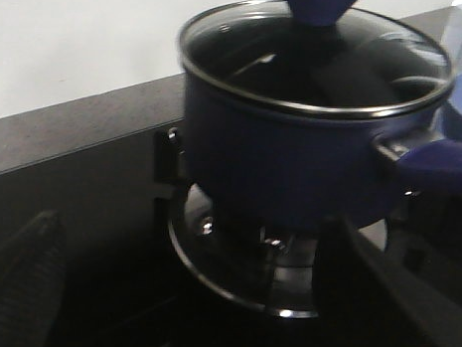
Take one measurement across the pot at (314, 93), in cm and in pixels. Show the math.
Real size ~ 15.9 cm
Edge pixels: (184, 125), (451, 68)
Apparent size = sqrt((451 - 184)**2 + (125 - 68)**2) = 273 px
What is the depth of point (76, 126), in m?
0.494
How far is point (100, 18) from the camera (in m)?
0.507
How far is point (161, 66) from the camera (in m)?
0.576
